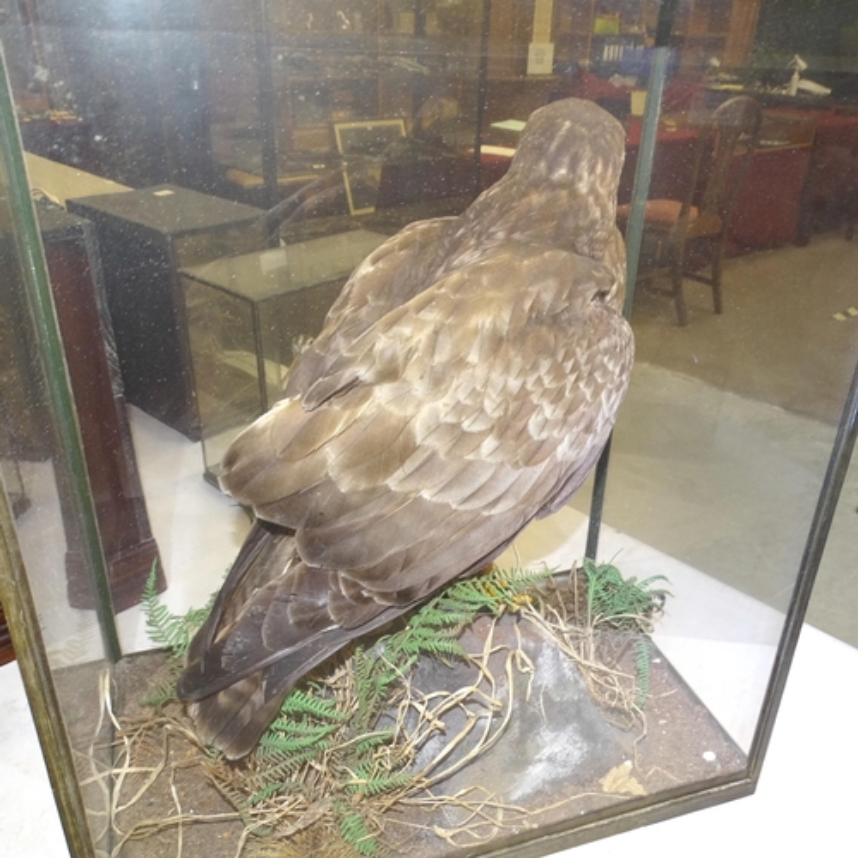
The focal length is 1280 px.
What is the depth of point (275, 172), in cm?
157.6
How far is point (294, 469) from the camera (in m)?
1.37
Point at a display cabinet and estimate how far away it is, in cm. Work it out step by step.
Pixel: (98, 414)
Endpoints: (64, 211), (126, 606)
Size in pixels = √((126 − 64)² + (606 − 211)²) = 400 px
True size ≈ 50.6 cm
Distance = focal length × true size ÷ size in pixels = 1280 × 50.6 ÷ 400 = 161.9 cm
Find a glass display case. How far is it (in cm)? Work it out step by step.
Pixel: (259, 326)
Endpoints: (205, 472), (321, 235)
Size in pixels = √((321 − 205)² + (472 − 235)²) = 264 px
True size ≈ 36.1 cm
Distance = focal length × true size ÷ size in pixels = 1280 × 36.1 ÷ 264 = 175.0 cm
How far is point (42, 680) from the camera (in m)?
1.30
